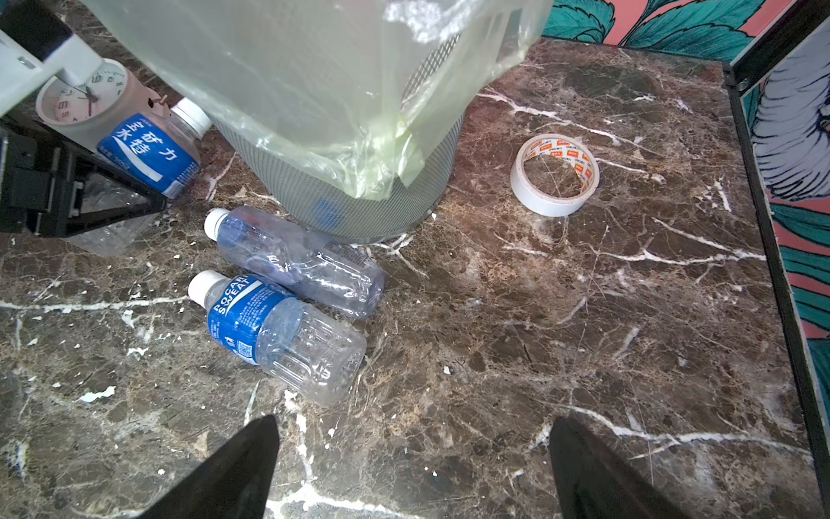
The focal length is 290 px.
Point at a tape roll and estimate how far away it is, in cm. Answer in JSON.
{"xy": [554, 145], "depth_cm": 34.8}
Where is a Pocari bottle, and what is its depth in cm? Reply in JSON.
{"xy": [272, 328], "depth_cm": 22.9}
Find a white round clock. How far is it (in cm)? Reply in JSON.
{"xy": [82, 110], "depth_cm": 33.5}
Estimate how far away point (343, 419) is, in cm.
26.1
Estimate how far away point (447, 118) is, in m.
0.166
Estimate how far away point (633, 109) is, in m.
0.388
